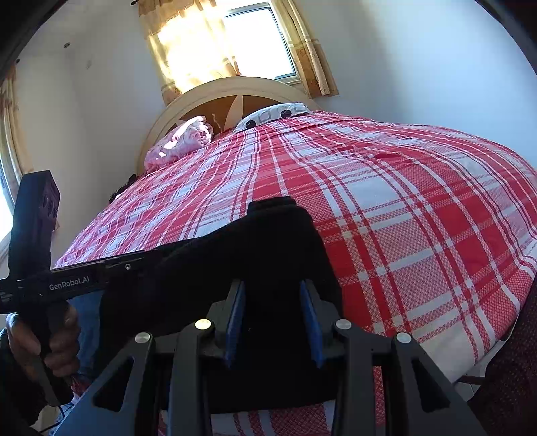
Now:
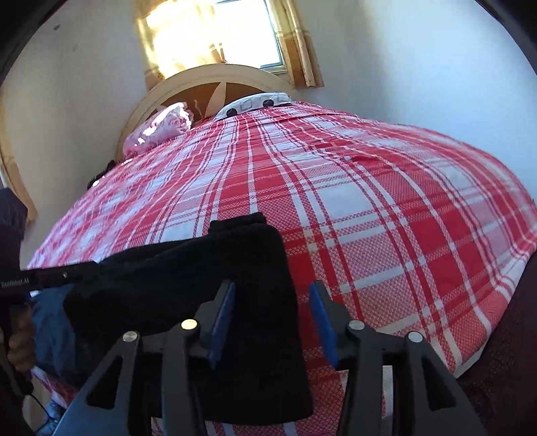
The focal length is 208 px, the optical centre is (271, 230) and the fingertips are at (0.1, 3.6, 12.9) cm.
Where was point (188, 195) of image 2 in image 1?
[218, 197]
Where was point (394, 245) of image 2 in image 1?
[422, 229]
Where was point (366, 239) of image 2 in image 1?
[396, 225]
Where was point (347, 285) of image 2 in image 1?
[383, 268]
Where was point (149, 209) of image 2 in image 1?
[179, 213]
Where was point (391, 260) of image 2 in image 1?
[421, 243]
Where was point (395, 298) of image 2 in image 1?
[428, 279]
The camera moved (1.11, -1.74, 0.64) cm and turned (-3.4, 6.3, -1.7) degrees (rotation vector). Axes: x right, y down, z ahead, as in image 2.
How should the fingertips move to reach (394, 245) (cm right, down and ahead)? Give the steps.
In image 1: (422, 229)
Lens distortion: large, but it mostly cancels out here
Corrected for the turn = (422, 229) rotated by (3.4, -6.3, 1.7) degrees = (390, 221)
Disparity in y = 221 − 245 = -24 px
Pixels from centre = 221 − 230 = -9 px
Depth = (focal length × move down − pixels from centre × move ahead) ÷ disparity = (208 × (-1.74) − (-9) × 0.64) ÷ (-24) = (-361.92 − (-5.76)) ÷ (-24) = -356.16 ÷ (-24) = 14.8 cm
Right of the camera ≈ 10.1 cm
Down from the camera ≈ 1.2 cm
From the fingertips = (right, down, depth) − fingertips = (10.1, 1.2, 14.8) − (0.1, 3.6, 12.9) = (10.0, -2.4, 1.9) cm
If I closed now, would that point be between the fingertips? no
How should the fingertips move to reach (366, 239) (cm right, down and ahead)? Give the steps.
In image 1: (396, 225)
Lens distortion: large, but it mostly cancels out here
Corrected for the turn = (396, 225) rotated by (3.4, -6.3, 1.7) degrees = (367, 216)
Disparity in y = 216 − 239 = -23 px
Pixels from centre = 216 − 230 = -14 px
Depth = (focal length × move down − pixels from centre × move ahead) ÷ disparity = (208 × (-1.74) − (-14) × 0.64) ÷ (-23) = (-361.92 − (-8.96)) ÷ (-23) = -352.96 ÷ (-23) = 15.3 cm
Right of the camera ≈ 7.6 cm
Down from the camera ≈ 0.7 cm
From the fingertips = (right, down, depth) − fingertips = (7.6, 0.7, 15.3) − (0.1, 3.6, 12.9) = (7.5, -2.9, 2.4) cm
If I closed now, would that point be between the fingertips? no
